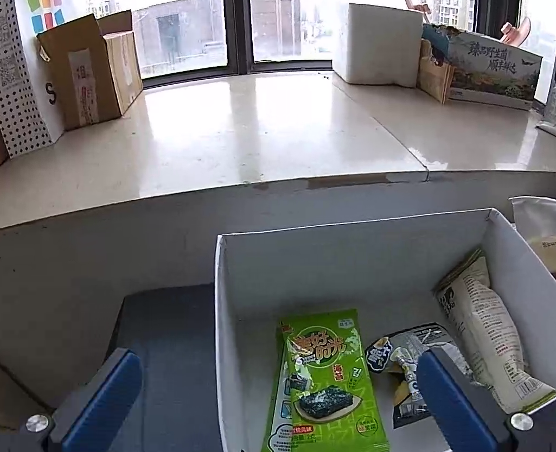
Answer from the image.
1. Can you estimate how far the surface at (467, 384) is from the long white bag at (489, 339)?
234 mm
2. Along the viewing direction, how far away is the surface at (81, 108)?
529 mm
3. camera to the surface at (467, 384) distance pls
78 mm
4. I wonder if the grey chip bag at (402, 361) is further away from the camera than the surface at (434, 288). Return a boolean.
False
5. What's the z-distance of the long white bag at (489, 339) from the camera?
254 mm
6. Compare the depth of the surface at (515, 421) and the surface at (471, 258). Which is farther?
The surface at (471, 258)
